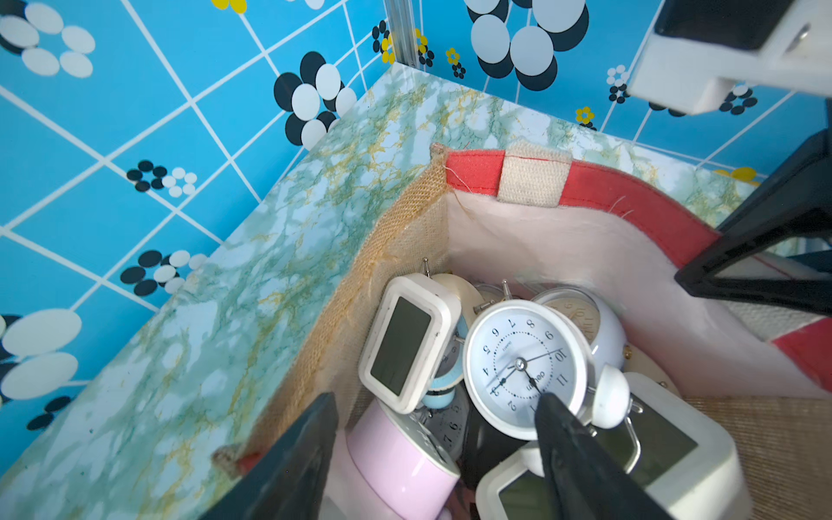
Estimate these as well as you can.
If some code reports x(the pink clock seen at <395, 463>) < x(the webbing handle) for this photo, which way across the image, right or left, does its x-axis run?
right
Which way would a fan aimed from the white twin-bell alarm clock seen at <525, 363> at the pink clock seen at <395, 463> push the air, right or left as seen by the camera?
left
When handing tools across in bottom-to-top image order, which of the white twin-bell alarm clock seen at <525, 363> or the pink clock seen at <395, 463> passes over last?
the white twin-bell alarm clock
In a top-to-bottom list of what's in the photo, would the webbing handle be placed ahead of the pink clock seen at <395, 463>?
yes
